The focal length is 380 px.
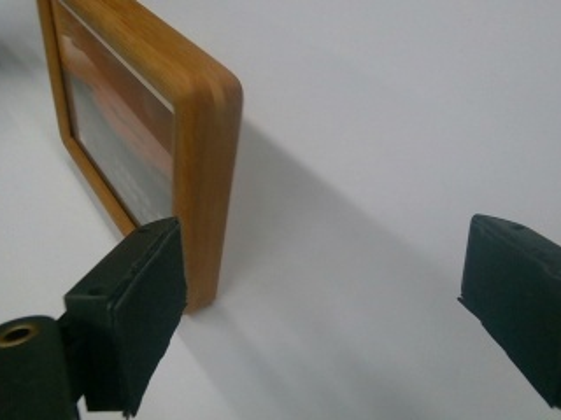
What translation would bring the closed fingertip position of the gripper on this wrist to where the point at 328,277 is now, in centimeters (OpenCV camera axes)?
(1.4, 2.7, 8.6)

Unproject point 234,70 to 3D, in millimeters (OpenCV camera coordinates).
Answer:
(-37, -111, 302)

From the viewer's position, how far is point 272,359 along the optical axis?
180 mm

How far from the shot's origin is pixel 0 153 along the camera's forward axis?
0.286 meters

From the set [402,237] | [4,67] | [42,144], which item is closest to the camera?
[402,237]

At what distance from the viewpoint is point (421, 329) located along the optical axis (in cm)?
17.8

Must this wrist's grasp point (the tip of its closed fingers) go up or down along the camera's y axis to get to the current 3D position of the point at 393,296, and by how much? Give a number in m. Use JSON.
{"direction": "down", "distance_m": 0.035}

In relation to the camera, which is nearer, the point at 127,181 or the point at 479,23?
the point at 127,181

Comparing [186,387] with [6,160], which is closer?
[186,387]

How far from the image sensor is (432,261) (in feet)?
0.642

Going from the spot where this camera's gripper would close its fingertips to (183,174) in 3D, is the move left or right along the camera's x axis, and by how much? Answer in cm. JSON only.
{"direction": "left", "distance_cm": 4.9}

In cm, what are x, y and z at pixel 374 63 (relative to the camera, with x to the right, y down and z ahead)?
(7.1, -11.1, 28.5)

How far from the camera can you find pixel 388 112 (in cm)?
25.6

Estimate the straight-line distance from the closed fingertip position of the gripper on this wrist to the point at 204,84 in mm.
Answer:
67

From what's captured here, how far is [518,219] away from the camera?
7.94 inches

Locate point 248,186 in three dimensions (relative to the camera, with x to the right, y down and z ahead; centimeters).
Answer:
(-2.0, -1.5, 23.8)

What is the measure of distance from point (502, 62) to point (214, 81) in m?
0.236

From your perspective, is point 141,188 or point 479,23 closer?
point 141,188

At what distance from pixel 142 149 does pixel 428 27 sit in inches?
9.87

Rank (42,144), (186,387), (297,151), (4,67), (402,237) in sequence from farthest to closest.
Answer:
(4,67) → (42,144) → (297,151) → (402,237) → (186,387)

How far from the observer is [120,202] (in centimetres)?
22.7

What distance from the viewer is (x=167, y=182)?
16.6cm

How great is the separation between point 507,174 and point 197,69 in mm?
184

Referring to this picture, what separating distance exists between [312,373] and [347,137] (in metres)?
0.147

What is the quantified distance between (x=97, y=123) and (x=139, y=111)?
6.7 cm

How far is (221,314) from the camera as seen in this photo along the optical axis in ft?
0.640
